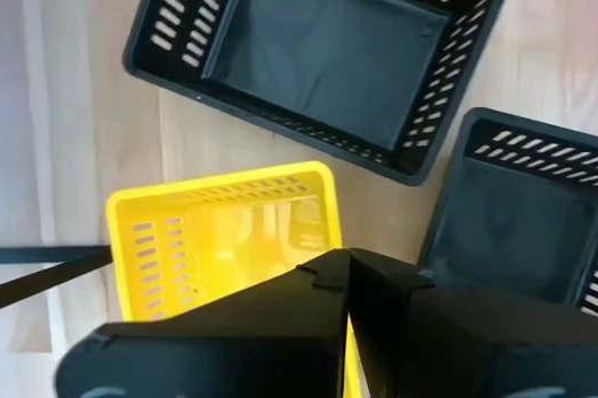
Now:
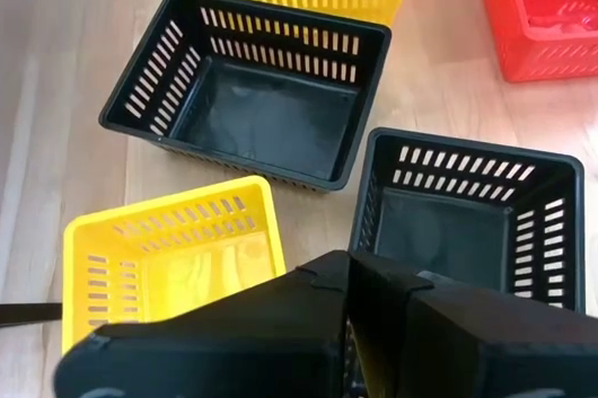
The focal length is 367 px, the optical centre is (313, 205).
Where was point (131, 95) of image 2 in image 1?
[157, 23]
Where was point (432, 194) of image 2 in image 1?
[521, 170]
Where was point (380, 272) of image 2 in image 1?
on the gripper
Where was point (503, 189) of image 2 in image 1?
out of view
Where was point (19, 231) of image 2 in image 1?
[58, 168]
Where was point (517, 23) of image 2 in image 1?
out of view
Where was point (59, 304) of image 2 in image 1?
[111, 251]
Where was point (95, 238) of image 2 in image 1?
[138, 209]
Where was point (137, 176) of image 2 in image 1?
[173, 114]
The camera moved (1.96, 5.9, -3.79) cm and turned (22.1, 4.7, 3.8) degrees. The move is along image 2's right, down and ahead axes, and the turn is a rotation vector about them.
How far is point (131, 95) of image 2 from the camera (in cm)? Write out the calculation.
In image 1: (157, 23)
Lens distortion: small
With the camera's turn undone = (157, 23) rotated by (-22.1, -4.7, -3.8) degrees = (131, 185)
Shift in y = 185 - 95 = 90 px
Pixels from centre = 185 - 205 = -20 px
Depth = (focal length * move down - pixels from centre * move ahead) / shift = (367 * 5.9 - (-20) * (-3.79)) / 90 = (2165.3 - 75.8) / 90 = 2089.5 / 90 = 23.2 cm
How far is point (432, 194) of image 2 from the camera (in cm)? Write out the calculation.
In image 1: (521, 170)
Lens distortion: small
With the camera's turn undone = (521, 170) rotated by (-22.1, -4.7, -3.8) degrees = (490, 300)
Shift in y = 300 - 194 = 106 px
Pixels from centre = 300 - 205 = 95 px
Depth = (focal length * move down - pixels from centre * move ahead) / shift = (367 * 5.9 - 95 * (-3.79)) / 106 = (2165.3 - (-360.05)) / 106 = 2525.35 / 106 = 23.8 cm
